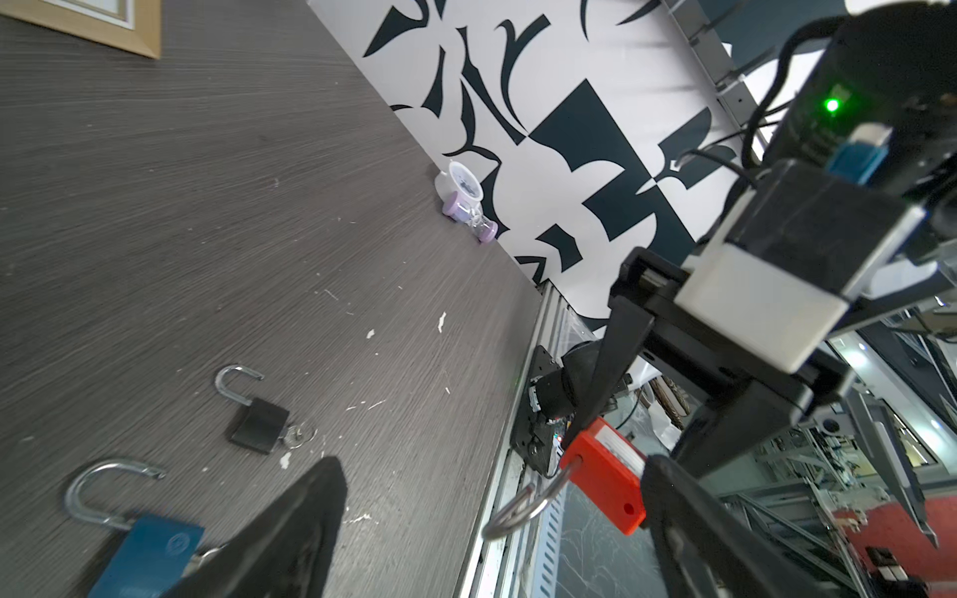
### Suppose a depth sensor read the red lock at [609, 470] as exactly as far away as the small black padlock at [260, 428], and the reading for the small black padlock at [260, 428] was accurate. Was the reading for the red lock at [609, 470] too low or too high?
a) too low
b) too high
b

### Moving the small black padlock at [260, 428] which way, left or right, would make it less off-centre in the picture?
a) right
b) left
a

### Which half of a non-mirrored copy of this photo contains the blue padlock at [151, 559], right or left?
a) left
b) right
a

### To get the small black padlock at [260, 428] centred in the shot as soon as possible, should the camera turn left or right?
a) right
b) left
b

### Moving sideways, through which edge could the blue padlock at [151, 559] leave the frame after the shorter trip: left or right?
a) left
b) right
a

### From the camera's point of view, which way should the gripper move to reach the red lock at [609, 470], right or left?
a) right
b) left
a

